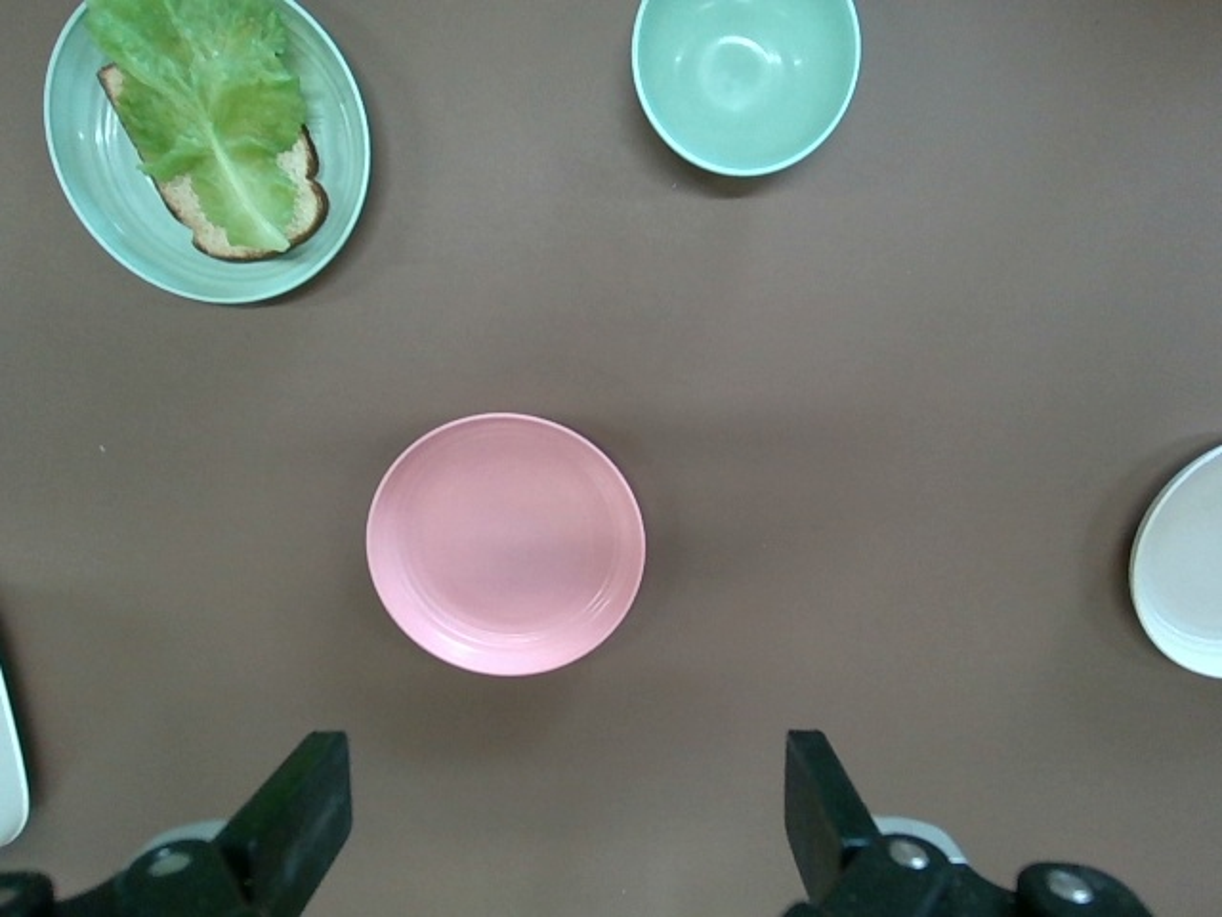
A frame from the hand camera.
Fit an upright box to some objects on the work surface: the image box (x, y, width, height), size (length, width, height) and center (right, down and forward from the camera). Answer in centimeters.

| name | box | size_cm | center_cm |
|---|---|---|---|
| pink plate | [367, 413, 278, 263] | [19.3, 19.2, 1.7] | [-7.5, 6.5, 54.2] |

